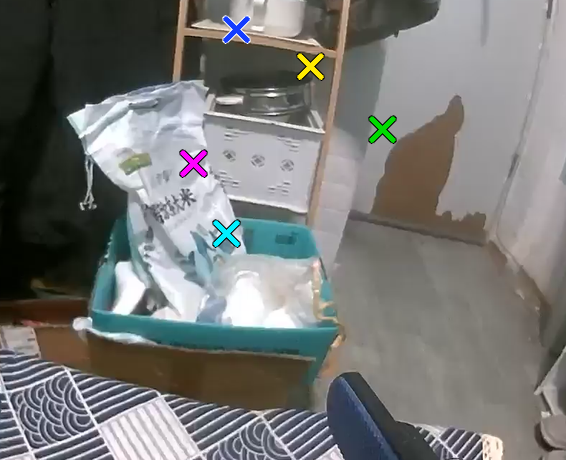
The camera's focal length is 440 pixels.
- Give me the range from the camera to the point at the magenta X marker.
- 685 millimeters
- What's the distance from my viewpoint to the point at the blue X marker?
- 777 millimeters
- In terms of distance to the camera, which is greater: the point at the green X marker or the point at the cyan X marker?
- the point at the green X marker
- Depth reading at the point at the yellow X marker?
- 1012 millimeters
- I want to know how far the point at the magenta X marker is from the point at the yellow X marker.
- 484 millimeters
